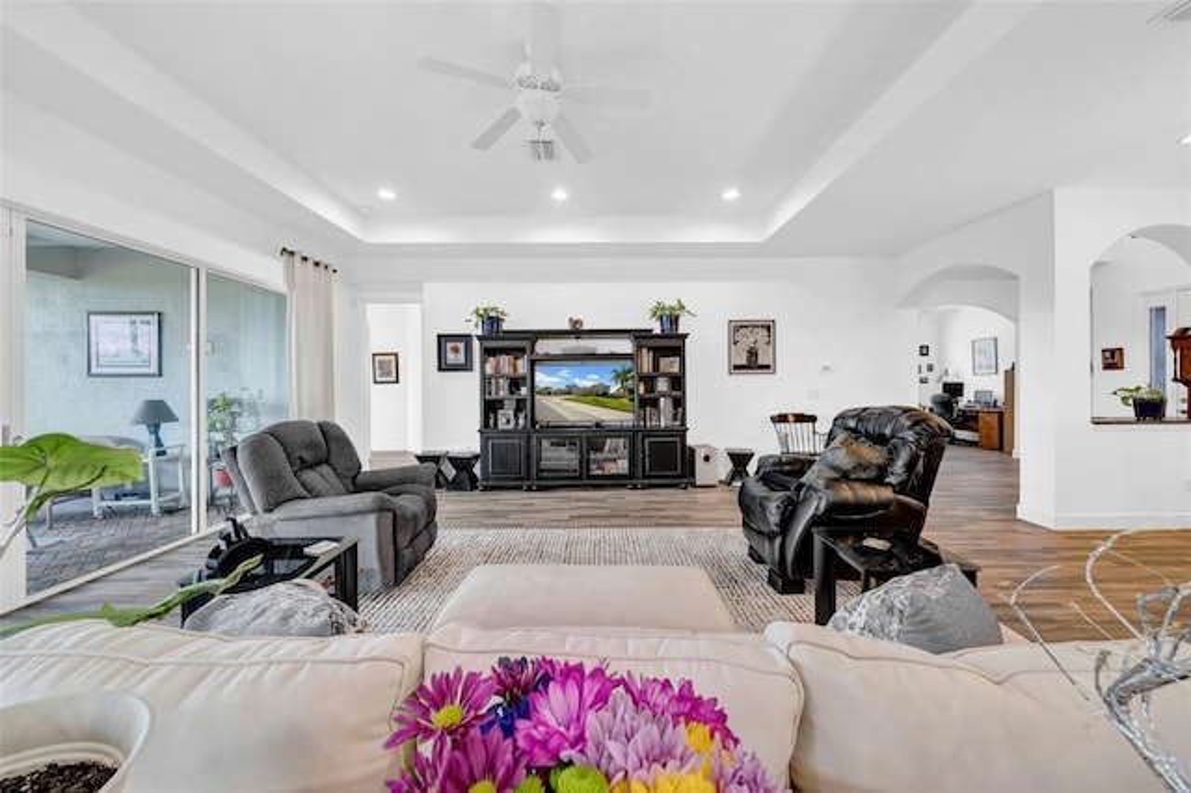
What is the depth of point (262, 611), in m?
1.069
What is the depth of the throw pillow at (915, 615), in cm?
106.7
